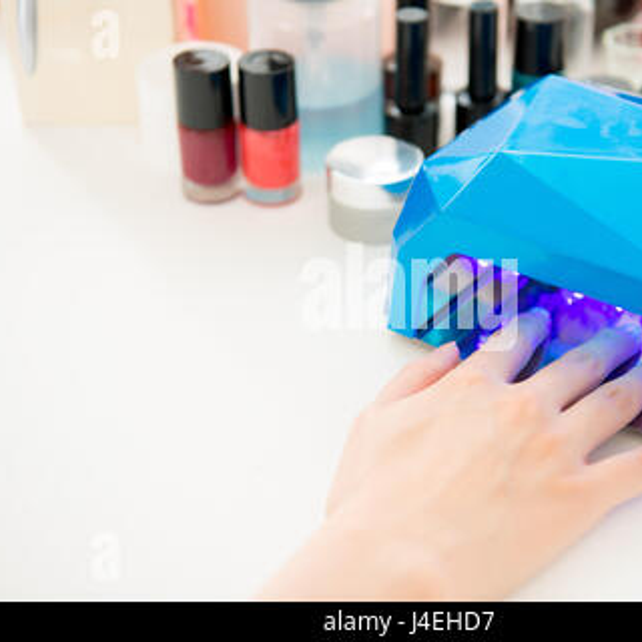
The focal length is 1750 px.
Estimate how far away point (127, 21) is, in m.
0.89
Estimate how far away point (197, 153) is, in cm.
84.3
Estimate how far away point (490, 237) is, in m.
0.72
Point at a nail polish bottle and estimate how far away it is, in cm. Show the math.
Position in the image: (269, 127)
Opposite edges: (265, 51), (271, 203)
Apparent span = √((271 − 265)² + (203 − 51)²) = 152 px
Real span ≈ 7.3 cm
Depth = focal length × real span / apparent span = 1750 × 7.3 / 152 = 84.0 cm
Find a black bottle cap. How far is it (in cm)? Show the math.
Position in the image: (412, 59)
Opposite edges: (412, 7), (412, 111)
Apparent span = 111 − 7 = 104 px
Real span ≈ 5.1 cm
Depth = focal length × real span / apparent span = 1750 × 5.1 / 104 = 85.8 cm
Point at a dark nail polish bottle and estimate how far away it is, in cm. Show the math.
Position in the image: (205, 125)
Opposite edges: (199, 51), (211, 201)
Apparent span = √((211 − 199)² + (201 − 51)²) = 150 px
Real span ≈ 7.2 cm
Depth = focal length × real span / apparent span = 1750 × 7.2 / 150 = 84.0 cm
